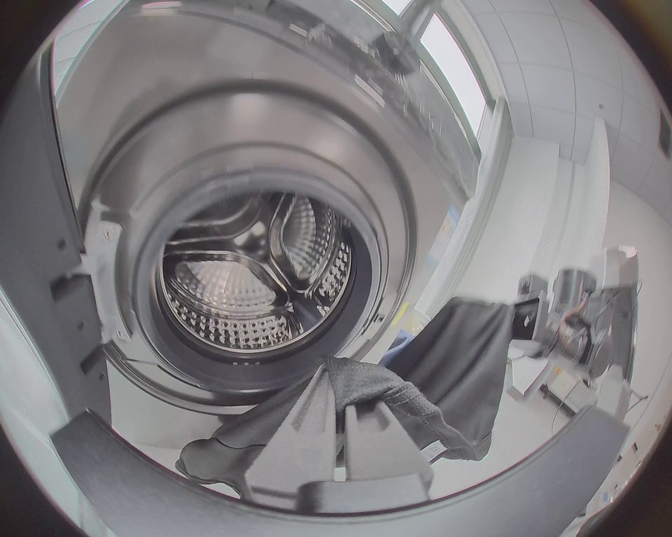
Am I right that the point at (306, 160) is closer to the camera than the point at (242, 174), or not? (Y/N)
=> N
Estimate, in the real 3D scene, the distance from the point at (446, 266) to the point at (229, 289). Use inches.
=> 73.4 inches or so.
Can you tell if the point at (307, 292) is closer to the camera than the point at (219, 249)? (Y/N)
=> N
